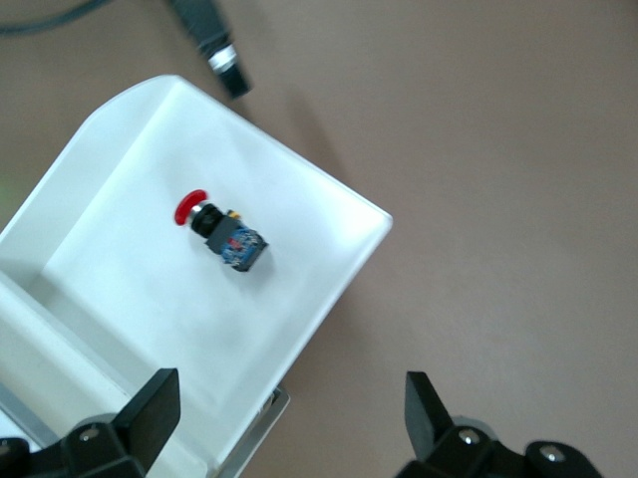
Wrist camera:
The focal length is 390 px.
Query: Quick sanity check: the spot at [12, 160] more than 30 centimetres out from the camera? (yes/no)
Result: Yes.
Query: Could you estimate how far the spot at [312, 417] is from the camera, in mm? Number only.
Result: 468
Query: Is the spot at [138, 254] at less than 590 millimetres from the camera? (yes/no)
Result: Yes.
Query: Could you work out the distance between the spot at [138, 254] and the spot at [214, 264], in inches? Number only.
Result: 3.1
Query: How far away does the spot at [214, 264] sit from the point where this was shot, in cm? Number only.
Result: 35.4
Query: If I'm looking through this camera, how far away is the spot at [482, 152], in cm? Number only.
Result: 46.1
